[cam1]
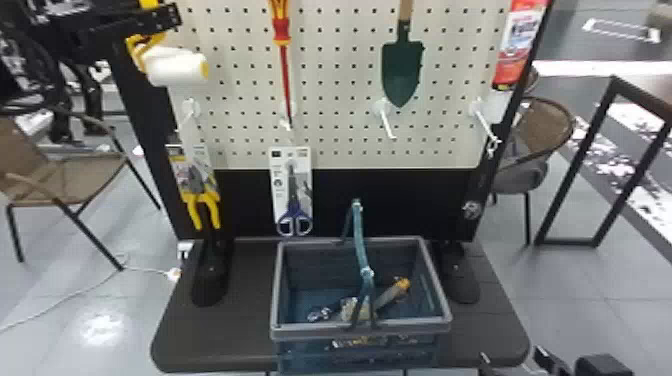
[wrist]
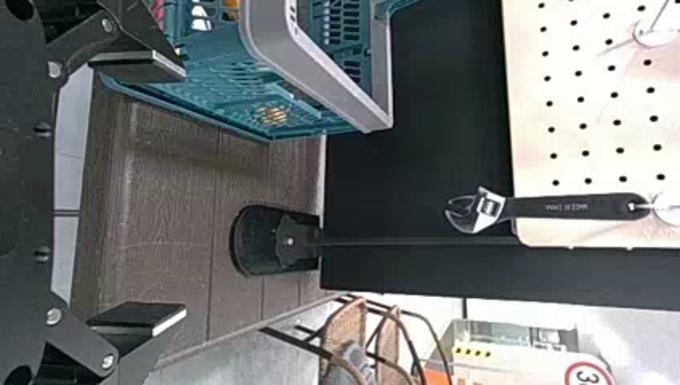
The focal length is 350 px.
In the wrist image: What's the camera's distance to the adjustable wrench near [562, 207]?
11.3 inches
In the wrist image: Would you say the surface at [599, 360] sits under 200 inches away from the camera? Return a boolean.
True
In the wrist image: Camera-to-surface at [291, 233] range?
18.4 inches
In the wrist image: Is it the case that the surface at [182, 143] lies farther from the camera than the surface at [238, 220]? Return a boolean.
False
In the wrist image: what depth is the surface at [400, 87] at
19.2 inches
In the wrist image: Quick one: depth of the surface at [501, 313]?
157.6 inches
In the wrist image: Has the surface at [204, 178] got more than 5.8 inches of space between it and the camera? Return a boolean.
True
